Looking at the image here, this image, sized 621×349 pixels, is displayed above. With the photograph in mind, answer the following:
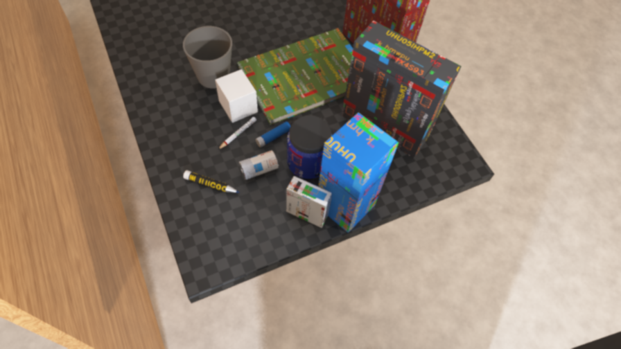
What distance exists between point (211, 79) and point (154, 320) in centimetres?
77.3

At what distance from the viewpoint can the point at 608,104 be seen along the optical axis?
6.120 feet

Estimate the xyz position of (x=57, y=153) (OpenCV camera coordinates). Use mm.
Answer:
(-491, -41, 944)

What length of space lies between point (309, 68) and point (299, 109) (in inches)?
4.09

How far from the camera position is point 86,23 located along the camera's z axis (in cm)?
194.0

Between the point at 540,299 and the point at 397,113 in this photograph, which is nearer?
the point at 397,113

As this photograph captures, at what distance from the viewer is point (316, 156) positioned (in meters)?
0.794

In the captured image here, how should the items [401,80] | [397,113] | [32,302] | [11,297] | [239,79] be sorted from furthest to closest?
[239,79]
[397,113]
[401,80]
[32,302]
[11,297]

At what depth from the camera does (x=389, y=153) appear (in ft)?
2.192

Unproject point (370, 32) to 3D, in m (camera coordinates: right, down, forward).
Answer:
(0.095, -0.225, 0.771)

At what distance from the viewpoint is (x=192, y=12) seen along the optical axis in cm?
105.0

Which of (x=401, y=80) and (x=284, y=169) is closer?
(x=401, y=80)

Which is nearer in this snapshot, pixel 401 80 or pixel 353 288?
pixel 401 80

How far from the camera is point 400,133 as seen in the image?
0.862 metres

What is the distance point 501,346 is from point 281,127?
3.220ft

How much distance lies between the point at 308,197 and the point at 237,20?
1.627ft

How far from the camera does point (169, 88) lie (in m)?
0.946

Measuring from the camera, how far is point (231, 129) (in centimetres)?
90.6

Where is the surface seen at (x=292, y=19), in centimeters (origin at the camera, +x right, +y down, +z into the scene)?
(-4.0, -33.6, 105.4)

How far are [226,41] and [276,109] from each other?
0.161 meters

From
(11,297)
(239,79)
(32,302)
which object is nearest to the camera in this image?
(11,297)

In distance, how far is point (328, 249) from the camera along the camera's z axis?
151.9 cm

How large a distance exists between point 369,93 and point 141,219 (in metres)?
0.991
